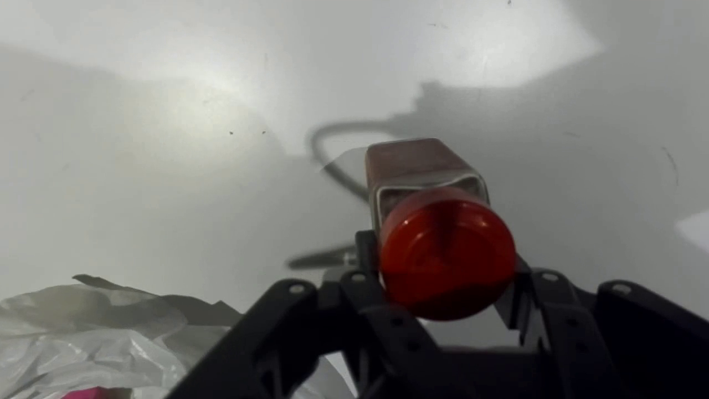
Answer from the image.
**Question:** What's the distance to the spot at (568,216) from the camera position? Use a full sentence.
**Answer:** Seen from the camera, the spot at (568,216) lies at a depth of 268 mm.

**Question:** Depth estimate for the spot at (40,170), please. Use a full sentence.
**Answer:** Along the camera's viewing axis, the spot at (40,170) is 250 mm out.

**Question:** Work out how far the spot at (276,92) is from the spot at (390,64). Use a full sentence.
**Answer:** The vector from the spot at (276,92) to the spot at (390,64) has a length of 70 mm.

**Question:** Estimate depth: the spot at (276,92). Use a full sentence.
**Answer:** The spot at (276,92) is at a depth of 245 mm.

